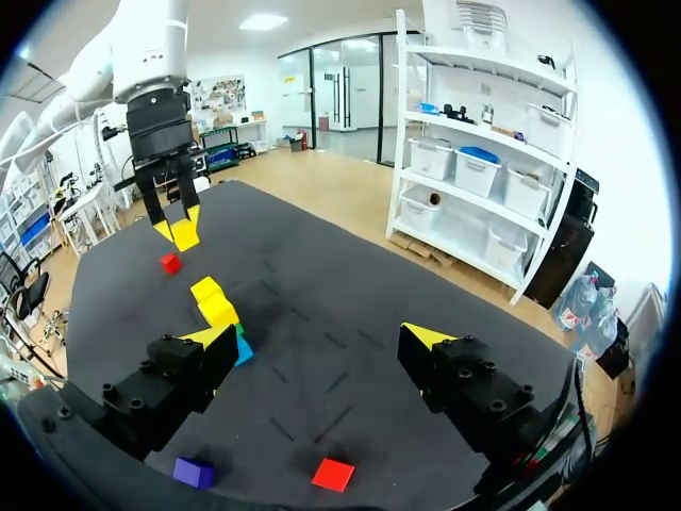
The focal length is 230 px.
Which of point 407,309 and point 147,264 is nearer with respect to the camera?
point 407,309

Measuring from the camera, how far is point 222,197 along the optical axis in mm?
658

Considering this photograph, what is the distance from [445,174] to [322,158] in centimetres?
277.5

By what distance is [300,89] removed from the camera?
353.7cm

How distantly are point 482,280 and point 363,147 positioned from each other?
2.964 meters

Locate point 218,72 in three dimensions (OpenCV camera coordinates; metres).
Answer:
(-1.859, -3.041, 2.686)

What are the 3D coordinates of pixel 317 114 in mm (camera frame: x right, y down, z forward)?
(-154, -2549, 3765)

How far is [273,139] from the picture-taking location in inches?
168.12

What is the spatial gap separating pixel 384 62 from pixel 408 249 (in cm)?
278.6

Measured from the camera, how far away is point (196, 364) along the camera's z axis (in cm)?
6.4

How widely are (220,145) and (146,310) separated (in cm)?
405.1

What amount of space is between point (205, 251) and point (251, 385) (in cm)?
31.3

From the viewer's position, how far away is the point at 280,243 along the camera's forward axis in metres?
0.454

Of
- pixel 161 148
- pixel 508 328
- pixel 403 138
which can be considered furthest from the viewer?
pixel 403 138

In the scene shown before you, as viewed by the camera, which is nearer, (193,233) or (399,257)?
(193,233)

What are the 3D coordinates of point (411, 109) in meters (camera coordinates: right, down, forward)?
(0.655, -1.062, 1.395)

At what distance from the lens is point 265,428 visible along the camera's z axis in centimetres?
18.0

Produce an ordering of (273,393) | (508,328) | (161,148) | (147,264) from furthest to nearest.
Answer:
(147,264) → (508,328) → (273,393) → (161,148)

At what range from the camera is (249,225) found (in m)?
0.515

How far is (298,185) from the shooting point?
268.6cm

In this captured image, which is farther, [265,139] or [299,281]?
[265,139]

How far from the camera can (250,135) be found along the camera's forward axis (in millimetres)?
3847

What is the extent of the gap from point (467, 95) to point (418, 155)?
0.720 meters
